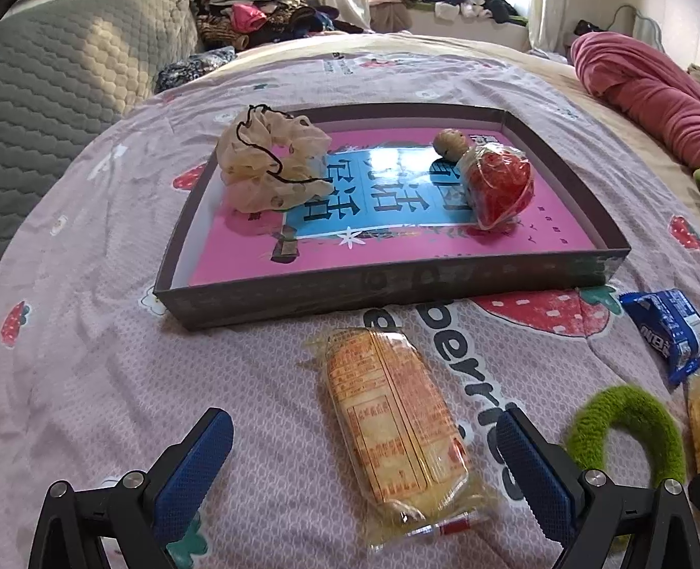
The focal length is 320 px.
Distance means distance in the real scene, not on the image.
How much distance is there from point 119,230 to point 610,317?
40.7 centimetres

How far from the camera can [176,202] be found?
26.1 cm

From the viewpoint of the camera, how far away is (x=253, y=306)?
165 millimetres

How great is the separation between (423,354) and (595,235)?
0.562 ft

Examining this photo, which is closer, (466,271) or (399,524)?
(399,524)

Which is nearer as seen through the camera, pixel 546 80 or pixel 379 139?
pixel 379 139

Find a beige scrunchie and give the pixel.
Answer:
(269, 160)

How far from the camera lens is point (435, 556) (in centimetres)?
8.5

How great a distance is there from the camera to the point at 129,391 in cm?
14.1

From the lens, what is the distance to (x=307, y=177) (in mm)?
215

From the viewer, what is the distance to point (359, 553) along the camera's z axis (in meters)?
0.090

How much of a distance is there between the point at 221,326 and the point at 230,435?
80 mm

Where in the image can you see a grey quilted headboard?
(39, 101)

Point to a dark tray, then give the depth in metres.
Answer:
(387, 288), 0.164 metres

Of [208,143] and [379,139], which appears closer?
[379,139]

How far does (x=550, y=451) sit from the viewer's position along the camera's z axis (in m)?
0.071

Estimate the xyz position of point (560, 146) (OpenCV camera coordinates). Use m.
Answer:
(0.249, -0.176, 0.295)

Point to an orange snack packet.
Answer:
[398, 429]

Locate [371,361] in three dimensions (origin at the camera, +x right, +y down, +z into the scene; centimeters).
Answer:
(0.8, 3.1, 12.5)

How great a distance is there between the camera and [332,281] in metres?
0.157

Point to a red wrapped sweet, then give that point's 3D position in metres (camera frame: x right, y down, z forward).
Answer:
(501,183), at (0.094, -0.066, 0.178)

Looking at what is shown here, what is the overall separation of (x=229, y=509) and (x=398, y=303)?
0.136 meters

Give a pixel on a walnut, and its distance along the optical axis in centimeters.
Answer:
(450, 141), 24.6 centimeters
